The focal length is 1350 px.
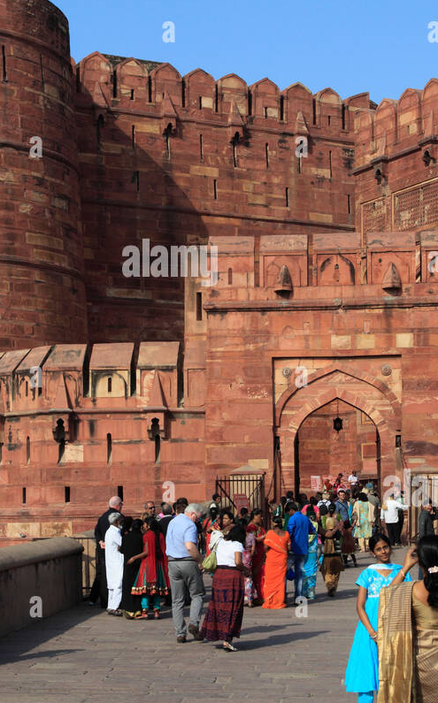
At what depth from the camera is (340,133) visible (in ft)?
107

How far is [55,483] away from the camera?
19115mm

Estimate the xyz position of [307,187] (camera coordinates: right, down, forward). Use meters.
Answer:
(2.11, -3.93, 32.17)

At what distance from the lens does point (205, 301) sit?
19.1 meters

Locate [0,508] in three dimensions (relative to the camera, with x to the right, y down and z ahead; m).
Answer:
(-3.17, 2.28, 19.54)

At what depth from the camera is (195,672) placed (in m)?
8.87

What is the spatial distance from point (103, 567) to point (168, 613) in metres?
0.77

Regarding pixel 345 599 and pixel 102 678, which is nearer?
pixel 102 678

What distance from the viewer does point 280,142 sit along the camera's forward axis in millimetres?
31920

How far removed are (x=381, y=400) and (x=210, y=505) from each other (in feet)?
11.0

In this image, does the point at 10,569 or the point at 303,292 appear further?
the point at 303,292

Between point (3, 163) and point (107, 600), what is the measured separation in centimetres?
1306

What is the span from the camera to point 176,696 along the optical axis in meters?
7.89

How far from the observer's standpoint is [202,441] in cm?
1898

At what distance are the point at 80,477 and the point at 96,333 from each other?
10154 millimetres

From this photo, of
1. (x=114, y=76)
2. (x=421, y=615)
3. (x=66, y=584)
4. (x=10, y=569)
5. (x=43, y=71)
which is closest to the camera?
(x=421, y=615)

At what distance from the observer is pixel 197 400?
19.1 m

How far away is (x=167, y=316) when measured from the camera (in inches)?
1179

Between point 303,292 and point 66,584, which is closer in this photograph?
point 66,584

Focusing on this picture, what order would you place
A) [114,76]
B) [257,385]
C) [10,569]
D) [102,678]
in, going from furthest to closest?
1. [114,76]
2. [257,385]
3. [10,569]
4. [102,678]

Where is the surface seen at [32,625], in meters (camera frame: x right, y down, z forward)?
(-1.59, 2.33, 11.52)

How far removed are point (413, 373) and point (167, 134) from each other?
13.3 meters

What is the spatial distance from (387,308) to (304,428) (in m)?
11.2
